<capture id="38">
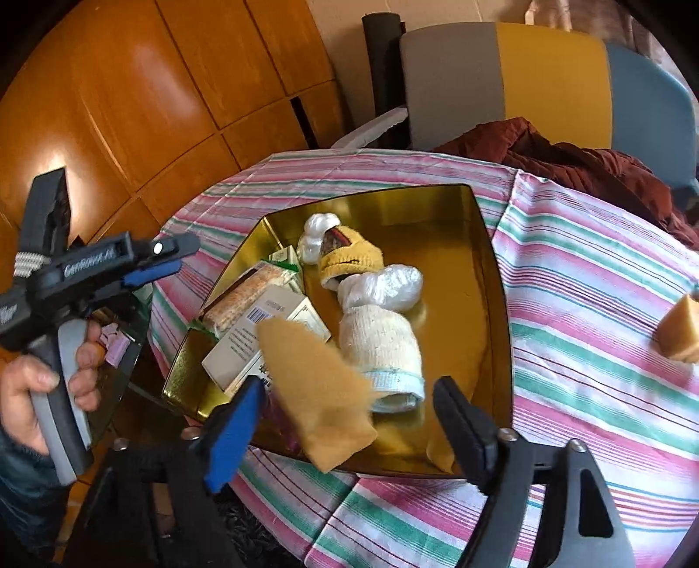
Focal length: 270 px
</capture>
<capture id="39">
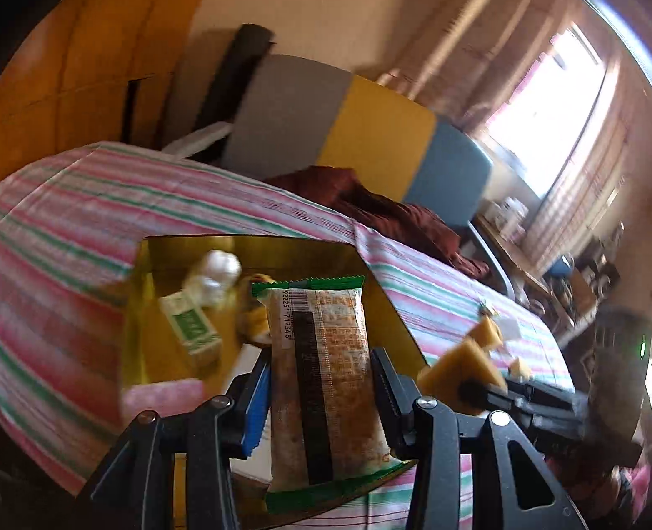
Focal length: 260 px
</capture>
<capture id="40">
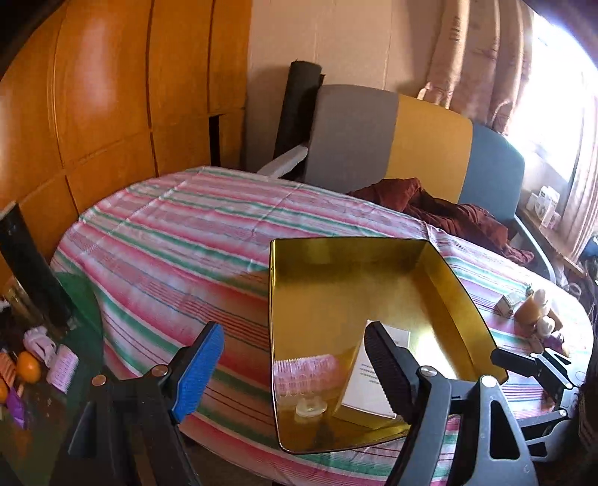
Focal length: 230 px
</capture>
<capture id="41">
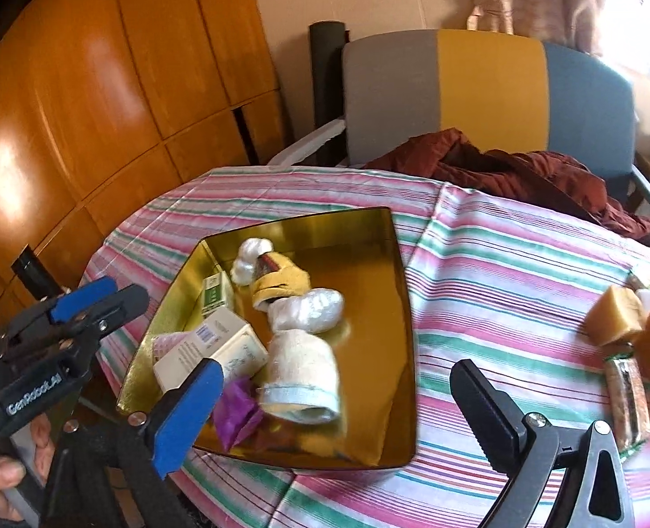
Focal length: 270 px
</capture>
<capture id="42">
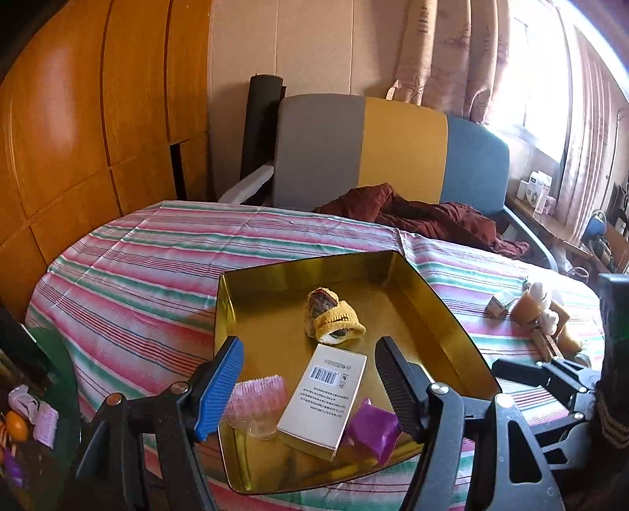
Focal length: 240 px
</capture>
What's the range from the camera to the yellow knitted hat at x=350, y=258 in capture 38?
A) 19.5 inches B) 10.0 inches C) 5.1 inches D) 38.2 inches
B
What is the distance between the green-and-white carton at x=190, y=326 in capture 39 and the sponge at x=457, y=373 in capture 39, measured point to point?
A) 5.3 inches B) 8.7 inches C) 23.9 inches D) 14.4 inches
B
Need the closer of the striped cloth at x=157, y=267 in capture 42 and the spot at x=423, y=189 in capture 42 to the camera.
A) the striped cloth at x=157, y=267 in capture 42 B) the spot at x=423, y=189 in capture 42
A
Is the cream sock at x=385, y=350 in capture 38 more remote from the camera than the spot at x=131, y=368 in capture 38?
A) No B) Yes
A
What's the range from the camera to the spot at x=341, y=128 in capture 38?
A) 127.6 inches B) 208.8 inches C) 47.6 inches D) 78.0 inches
C
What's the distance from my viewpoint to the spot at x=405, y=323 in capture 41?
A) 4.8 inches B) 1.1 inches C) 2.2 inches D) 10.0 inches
D
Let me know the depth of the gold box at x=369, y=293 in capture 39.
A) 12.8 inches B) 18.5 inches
A
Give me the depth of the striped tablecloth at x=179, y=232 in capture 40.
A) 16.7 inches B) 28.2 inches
A
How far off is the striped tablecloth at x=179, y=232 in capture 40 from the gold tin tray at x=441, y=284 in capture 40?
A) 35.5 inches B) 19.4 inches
B
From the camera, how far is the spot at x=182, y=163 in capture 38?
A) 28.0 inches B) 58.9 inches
A
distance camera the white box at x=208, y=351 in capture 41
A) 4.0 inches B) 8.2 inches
B
